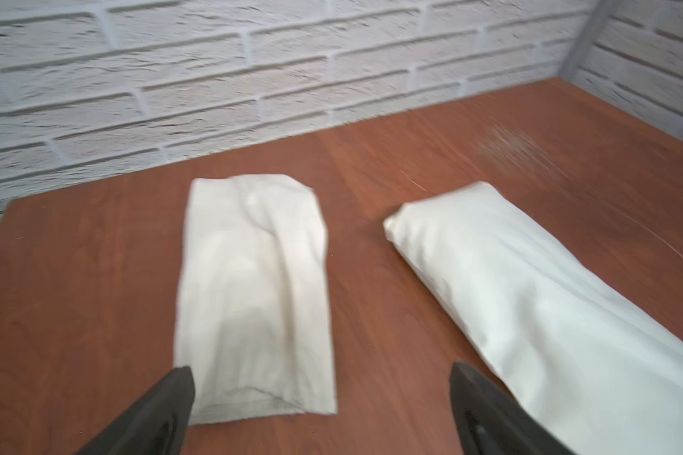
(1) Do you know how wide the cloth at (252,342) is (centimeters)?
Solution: 14.0 centimeters, roughly.
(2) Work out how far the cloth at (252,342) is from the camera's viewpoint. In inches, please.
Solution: It's about 9.3 inches away.
